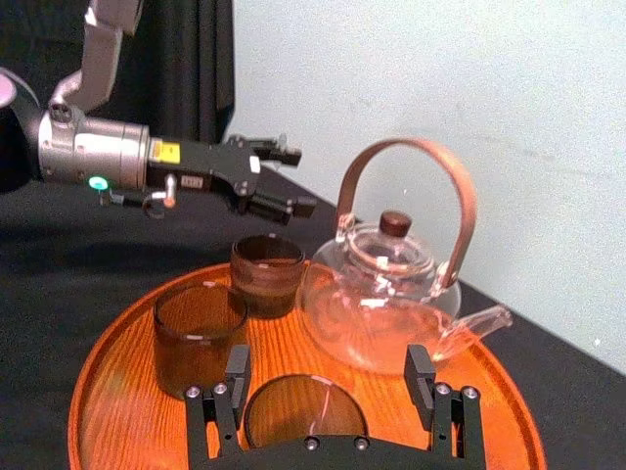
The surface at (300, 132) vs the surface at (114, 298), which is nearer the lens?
the surface at (114, 298)
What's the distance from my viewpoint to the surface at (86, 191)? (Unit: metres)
0.605 meters
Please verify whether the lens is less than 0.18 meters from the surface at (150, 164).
no
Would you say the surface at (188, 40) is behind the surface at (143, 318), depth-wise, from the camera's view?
yes
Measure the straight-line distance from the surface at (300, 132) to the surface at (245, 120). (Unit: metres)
0.240 meters
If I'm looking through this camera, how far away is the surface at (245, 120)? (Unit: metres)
0.956 meters
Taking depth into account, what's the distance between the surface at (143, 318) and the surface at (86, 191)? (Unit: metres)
0.365 meters
